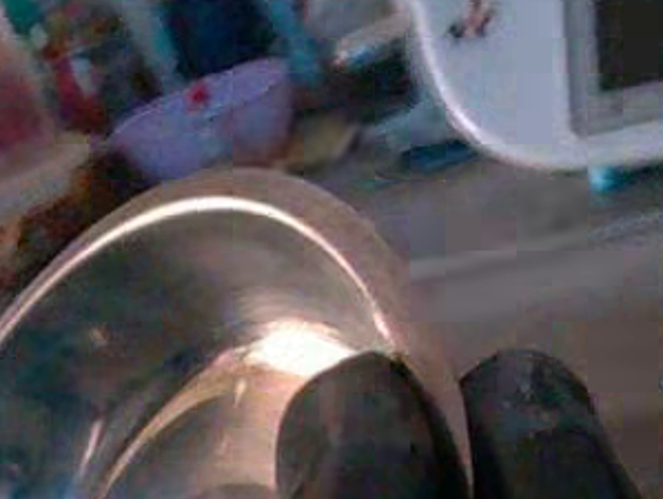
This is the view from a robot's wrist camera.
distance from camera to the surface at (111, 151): 25.2 in
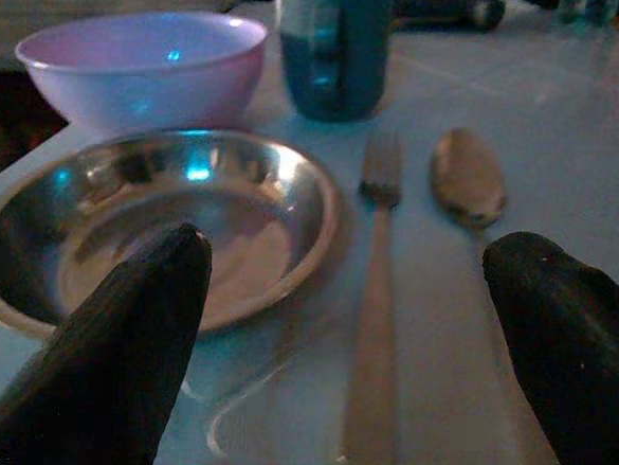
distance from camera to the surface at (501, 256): 3.6 in
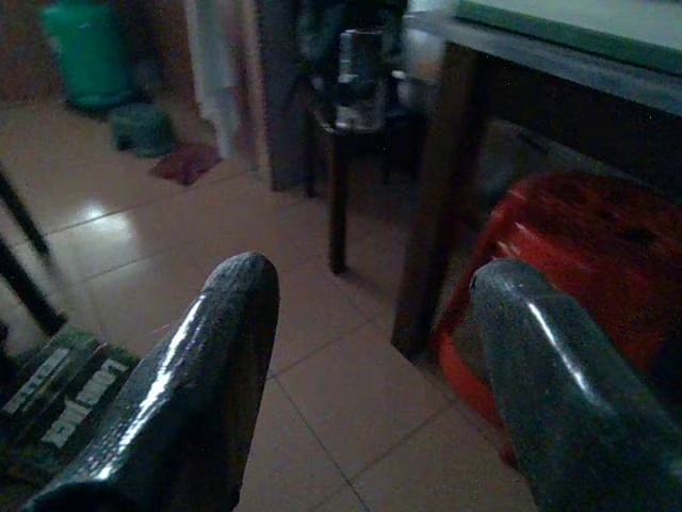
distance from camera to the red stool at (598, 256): 22.2 in
